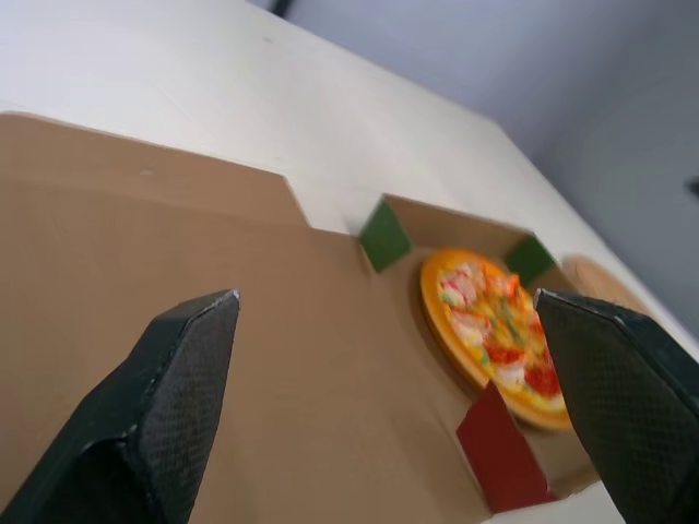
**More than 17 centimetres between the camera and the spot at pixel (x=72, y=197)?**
Yes.

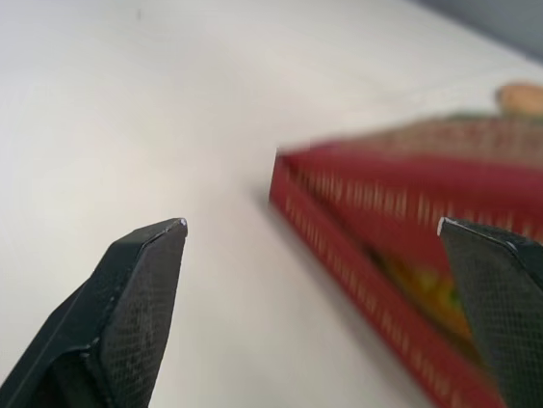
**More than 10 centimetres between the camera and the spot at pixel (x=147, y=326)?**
No.

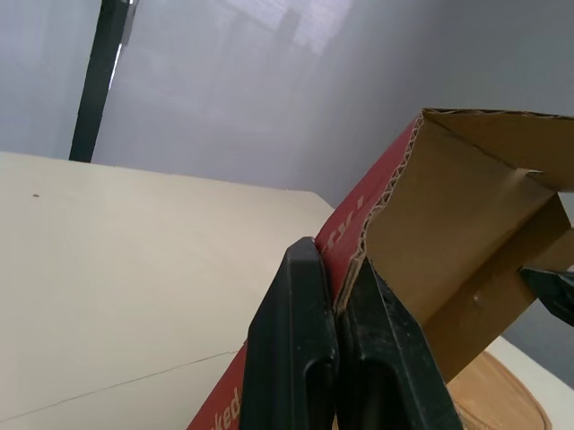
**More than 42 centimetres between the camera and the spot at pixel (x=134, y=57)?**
Yes.

